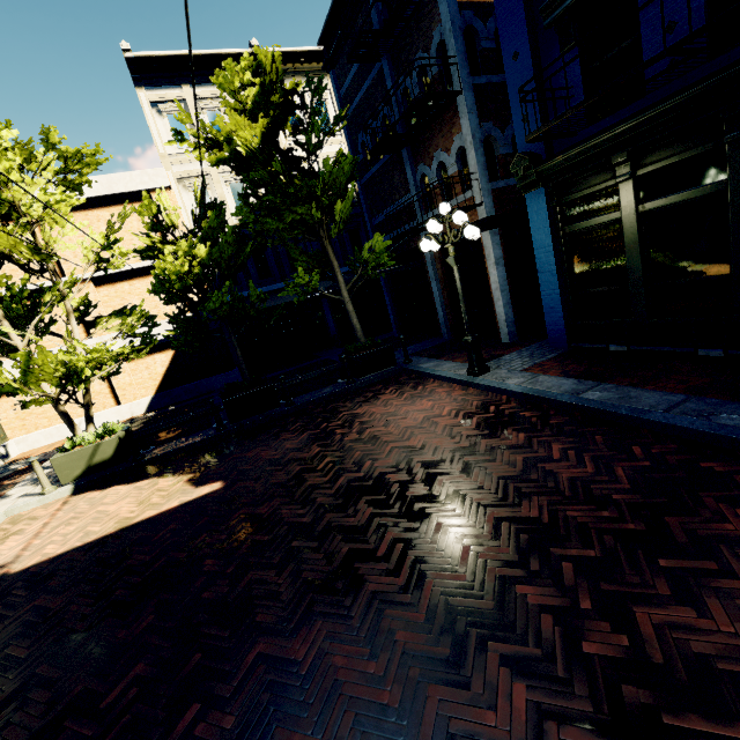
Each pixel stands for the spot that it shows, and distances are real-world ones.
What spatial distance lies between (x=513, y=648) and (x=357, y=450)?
160 inches

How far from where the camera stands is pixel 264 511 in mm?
5215

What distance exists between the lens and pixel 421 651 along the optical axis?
8.87 ft

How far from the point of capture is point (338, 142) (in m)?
18.3

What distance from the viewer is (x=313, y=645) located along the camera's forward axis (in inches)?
117

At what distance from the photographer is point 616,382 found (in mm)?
6008

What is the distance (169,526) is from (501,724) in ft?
16.5

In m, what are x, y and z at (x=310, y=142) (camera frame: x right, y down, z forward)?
(-1.46, -5.59, 9.10)

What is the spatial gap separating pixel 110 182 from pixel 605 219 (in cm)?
1652

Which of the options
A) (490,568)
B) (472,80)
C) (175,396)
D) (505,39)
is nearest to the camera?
(490,568)

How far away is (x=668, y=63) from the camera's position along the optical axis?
550 cm

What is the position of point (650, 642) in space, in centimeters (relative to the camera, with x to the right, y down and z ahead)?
(180, 174, 237)

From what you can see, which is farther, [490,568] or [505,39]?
[505,39]

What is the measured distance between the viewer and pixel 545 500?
3.92 meters

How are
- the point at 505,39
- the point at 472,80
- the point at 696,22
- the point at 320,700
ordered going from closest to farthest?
the point at 320,700
the point at 696,22
the point at 505,39
the point at 472,80

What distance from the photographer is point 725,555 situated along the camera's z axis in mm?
2805

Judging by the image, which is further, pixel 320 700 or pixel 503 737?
pixel 320 700

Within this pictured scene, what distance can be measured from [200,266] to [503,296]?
7.91m

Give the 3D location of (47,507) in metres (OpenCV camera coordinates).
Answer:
(-6.71, 2.86, 7.71)

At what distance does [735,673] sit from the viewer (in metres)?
2.11

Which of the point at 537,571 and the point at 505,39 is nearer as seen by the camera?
the point at 537,571

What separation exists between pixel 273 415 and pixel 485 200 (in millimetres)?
7846

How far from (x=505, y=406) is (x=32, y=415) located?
672 inches
